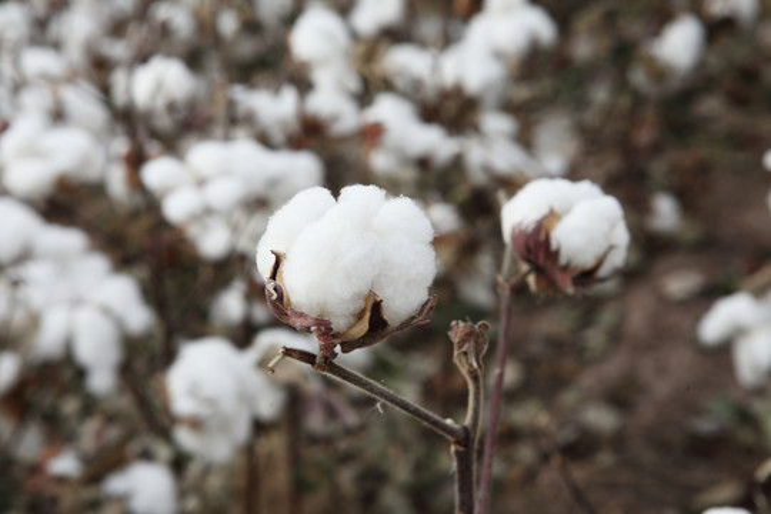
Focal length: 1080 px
The width across the fluffy white fiber near (351, 253) works out to 65 mm.
Width-wise, the plant branch near (381, 394) comes in at 5 mm.
The actual length of the plant branch near (381, 394) is close to 76 mm.
